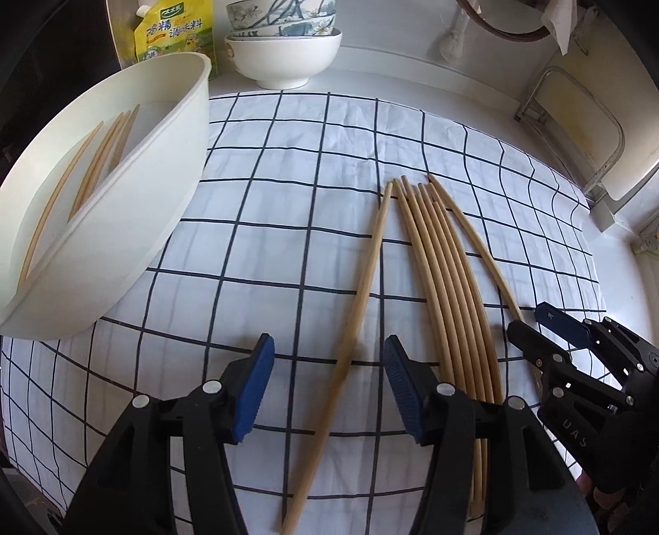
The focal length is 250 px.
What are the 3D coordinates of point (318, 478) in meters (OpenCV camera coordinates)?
(-0.005, 0.099, 0.095)

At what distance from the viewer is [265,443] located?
3.94 inches

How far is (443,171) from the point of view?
189 mm

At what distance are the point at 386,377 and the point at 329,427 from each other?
0.038 metres

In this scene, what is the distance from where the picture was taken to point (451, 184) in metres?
0.184

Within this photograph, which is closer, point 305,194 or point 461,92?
point 305,194

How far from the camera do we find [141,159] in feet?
0.238

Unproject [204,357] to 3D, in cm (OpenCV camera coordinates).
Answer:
(-6.3, 4.1, 11.4)

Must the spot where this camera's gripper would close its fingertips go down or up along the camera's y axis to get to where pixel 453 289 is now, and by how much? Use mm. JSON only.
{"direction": "up", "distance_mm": 27}

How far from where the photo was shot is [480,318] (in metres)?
0.134

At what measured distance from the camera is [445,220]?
0.533ft

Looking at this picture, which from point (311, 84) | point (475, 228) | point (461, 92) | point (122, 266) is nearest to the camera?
point (122, 266)

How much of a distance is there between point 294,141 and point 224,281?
124 mm

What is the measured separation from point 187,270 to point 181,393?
2.74 inches

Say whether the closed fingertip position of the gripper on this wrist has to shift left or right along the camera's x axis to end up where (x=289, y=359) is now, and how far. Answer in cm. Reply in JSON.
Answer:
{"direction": "left", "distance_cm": 1.9}

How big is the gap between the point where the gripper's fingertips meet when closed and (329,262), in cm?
4.4

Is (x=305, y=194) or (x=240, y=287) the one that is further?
(x=305, y=194)

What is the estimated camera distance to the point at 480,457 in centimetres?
9.8

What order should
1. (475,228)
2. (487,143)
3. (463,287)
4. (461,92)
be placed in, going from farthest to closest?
(461,92)
(487,143)
(475,228)
(463,287)

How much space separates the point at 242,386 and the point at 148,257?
0.316ft

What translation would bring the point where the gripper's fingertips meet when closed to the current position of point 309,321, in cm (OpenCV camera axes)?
(-0.9, -1.2, -0.3)

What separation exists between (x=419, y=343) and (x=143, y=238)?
0.156 metres

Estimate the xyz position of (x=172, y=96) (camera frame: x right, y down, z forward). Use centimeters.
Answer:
(-15.4, -17.7, 16.6)

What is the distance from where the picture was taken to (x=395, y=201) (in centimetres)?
16.7

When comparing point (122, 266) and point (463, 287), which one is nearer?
point (122, 266)

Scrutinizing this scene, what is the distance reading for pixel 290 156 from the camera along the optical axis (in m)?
0.174

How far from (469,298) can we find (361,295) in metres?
0.069
